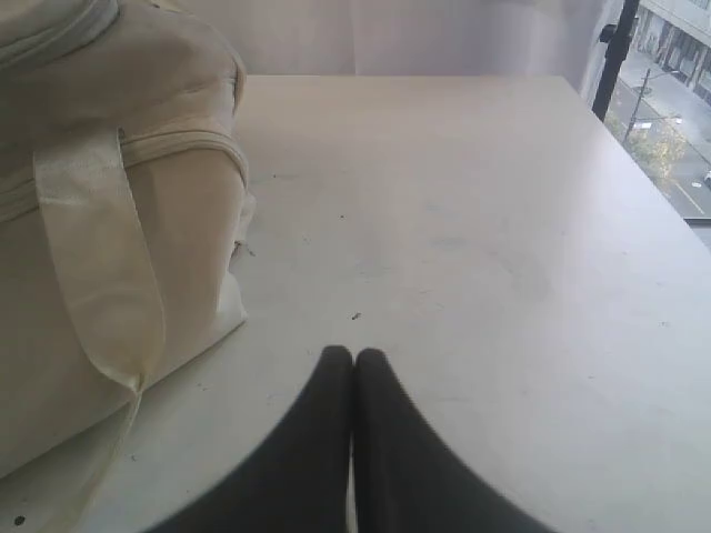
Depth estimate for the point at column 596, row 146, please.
approx. 540 mm
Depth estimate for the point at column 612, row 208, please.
approx. 451 mm
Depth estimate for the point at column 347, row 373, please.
approx. 103 mm
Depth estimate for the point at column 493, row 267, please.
approx. 391 mm
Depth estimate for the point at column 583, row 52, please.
approx. 756 mm
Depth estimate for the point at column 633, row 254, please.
approx. 402 mm
